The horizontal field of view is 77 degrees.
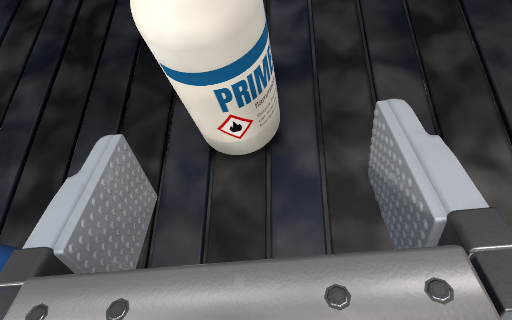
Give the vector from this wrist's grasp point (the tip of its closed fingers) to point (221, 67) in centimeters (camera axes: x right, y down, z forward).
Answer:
(-1.7, -4.9, 4.5)

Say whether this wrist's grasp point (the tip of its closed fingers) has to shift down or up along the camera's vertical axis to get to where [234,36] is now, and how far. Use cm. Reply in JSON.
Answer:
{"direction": "up", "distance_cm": 6.1}

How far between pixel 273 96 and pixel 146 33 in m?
0.102

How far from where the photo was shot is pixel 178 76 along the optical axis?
0.185 meters

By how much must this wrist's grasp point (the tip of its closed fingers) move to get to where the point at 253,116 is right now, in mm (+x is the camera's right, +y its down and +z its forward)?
(0, -29, 96)

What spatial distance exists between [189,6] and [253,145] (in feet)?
0.431

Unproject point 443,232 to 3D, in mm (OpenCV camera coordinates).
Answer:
(46, 18, 78)

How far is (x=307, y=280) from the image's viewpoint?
0.062 meters

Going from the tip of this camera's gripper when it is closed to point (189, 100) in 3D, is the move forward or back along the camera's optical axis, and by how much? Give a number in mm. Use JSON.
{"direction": "forward", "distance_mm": 77}

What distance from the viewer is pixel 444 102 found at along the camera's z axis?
269 millimetres

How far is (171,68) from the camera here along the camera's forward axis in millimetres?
181

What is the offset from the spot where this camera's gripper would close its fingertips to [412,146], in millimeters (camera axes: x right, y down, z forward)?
(47, -2, -38)

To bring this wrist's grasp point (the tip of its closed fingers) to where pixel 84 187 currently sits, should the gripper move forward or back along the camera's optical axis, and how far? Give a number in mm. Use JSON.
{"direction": "back", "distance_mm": 28}

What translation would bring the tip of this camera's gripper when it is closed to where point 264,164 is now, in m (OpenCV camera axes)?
(0.009, 0.006, 0.139)

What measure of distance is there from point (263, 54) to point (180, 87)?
55mm

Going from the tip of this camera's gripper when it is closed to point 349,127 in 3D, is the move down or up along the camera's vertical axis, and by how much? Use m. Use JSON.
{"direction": "up", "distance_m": 0.026}

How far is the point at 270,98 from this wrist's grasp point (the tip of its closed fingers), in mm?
110

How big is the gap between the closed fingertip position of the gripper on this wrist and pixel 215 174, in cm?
14.6

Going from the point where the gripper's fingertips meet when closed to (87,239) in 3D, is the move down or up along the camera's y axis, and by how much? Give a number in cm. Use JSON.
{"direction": "down", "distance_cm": 2.6}

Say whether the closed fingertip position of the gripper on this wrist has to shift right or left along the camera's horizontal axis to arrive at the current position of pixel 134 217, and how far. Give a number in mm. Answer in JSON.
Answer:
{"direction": "left", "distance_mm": 46}
